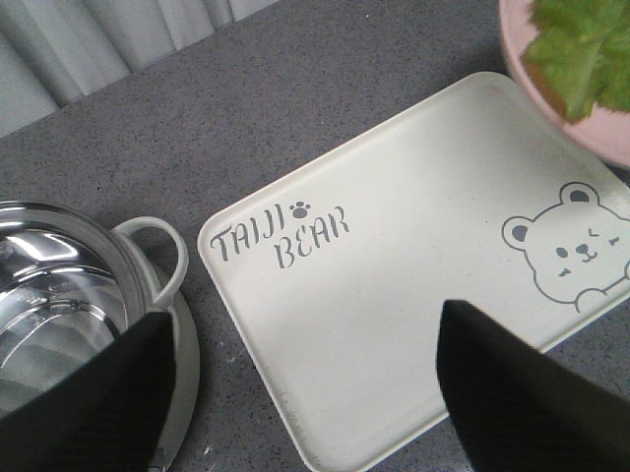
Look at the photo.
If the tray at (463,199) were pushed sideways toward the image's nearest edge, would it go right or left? right
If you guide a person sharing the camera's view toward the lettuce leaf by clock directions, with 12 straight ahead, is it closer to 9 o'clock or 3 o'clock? 3 o'clock
